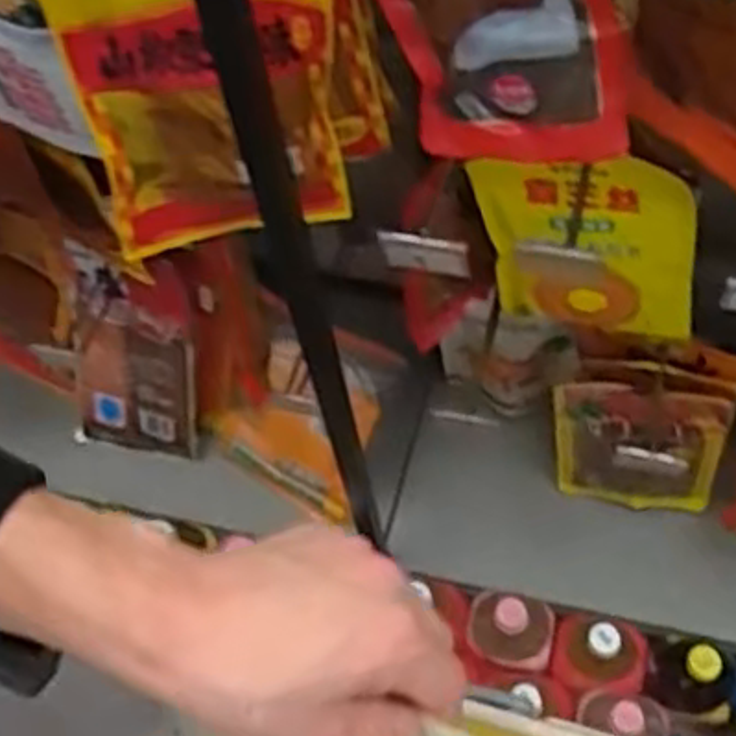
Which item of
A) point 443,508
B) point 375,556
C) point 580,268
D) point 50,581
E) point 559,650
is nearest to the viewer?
point 50,581

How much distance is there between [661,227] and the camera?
876 mm

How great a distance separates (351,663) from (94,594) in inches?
3.60

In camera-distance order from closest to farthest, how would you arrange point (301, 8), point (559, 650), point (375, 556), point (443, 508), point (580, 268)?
1. point (375, 556)
2. point (301, 8)
3. point (580, 268)
4. point (559, 650)
5. point (443, 508)

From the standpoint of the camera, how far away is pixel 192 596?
1.295ft

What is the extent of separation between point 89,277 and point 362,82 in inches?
21.42

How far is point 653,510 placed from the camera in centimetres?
122.1

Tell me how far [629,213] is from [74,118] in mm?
429

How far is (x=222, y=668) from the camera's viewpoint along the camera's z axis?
38.7 centimetres

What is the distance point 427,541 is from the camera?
4.124 ft

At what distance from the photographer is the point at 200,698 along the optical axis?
1.271 ft

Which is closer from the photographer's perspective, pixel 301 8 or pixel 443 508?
pixel 301 8

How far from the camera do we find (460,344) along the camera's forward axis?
121.2cm

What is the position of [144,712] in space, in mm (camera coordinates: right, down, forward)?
(-253, 391, 1293)

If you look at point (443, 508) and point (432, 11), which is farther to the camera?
point (443, 508)

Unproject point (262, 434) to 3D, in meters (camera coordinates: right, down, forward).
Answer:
(-0.119, 0.075, 1.269)

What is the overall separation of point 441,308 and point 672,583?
456 mm

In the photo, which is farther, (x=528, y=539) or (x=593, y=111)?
(x=528, y=539)

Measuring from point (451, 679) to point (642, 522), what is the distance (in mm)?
844

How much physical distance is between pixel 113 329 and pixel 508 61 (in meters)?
0.66

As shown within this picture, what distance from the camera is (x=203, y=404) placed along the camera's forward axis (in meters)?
1.33

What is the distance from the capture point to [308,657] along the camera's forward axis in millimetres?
393

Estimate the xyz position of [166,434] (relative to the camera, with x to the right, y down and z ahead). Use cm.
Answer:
(-23.1, 7.6, 129.2)
